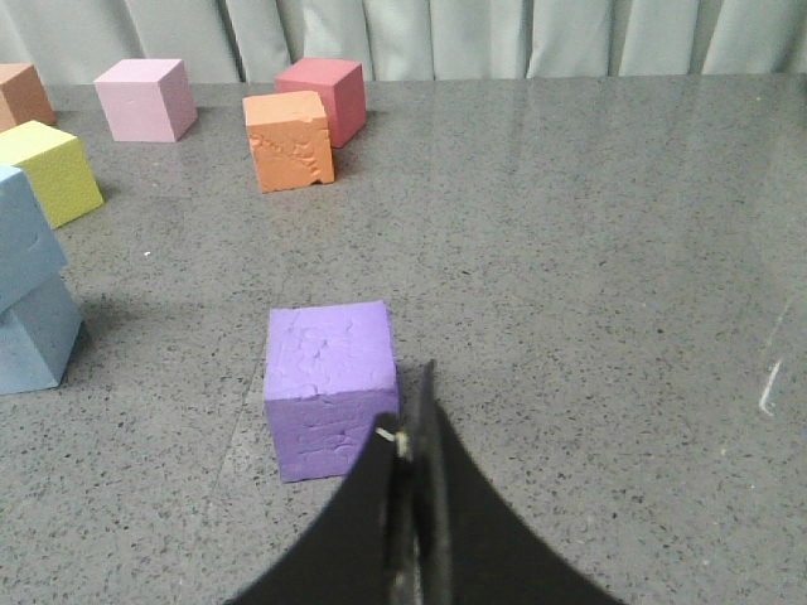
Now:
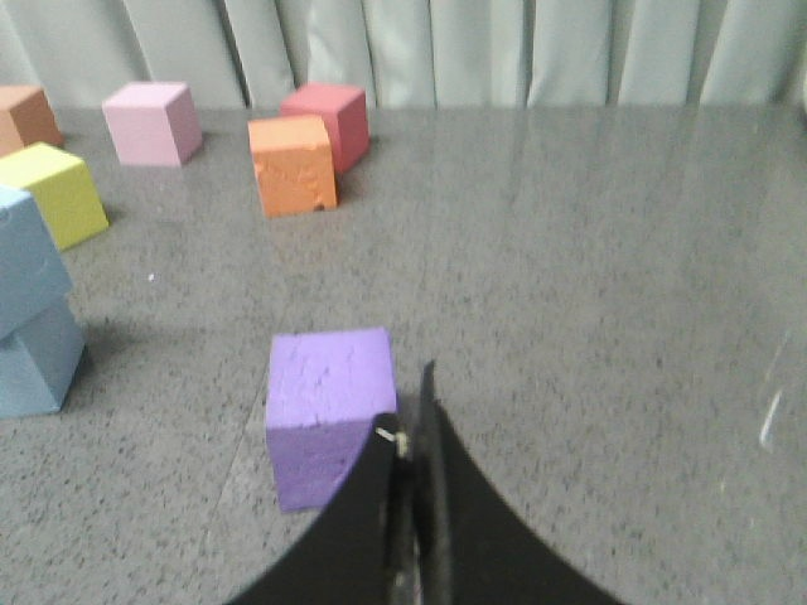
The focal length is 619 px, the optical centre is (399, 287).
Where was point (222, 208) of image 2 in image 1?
[218, 184]
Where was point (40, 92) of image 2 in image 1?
[32, 70]
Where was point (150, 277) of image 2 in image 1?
[146, 254]
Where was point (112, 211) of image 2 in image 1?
[107, 187]
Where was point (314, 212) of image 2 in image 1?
[311, 186]
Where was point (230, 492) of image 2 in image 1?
[230, 463]
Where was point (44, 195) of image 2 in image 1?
[37, 173]
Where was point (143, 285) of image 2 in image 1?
[139, 261]
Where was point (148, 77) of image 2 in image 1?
[141, 54]
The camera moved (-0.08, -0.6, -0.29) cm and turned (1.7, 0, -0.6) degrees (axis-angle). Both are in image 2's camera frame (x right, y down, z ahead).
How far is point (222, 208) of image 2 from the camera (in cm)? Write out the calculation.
Match in image 1: (218, 184)
Lens distortion: small
With the camera's turn undone = (218, 184) rotated by (-1.7, 0, 0.6) degrees = (220, 201)
Disparity in y = 201 − 208 = -7 px, too small to triangulate
Estimated depth ≈ 54.3 cm
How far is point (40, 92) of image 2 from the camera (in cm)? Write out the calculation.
Match in image 1: (32, 70)
Lens distortion: small
With the camera's turn undone = (32, 70) rotated by (-1.7, 0, 0.6) degrees = (38, 87)
Disparity in y = 87 − 92 = -5 px, too small to triangulate
Estimated depth ≈ 62.6 cm
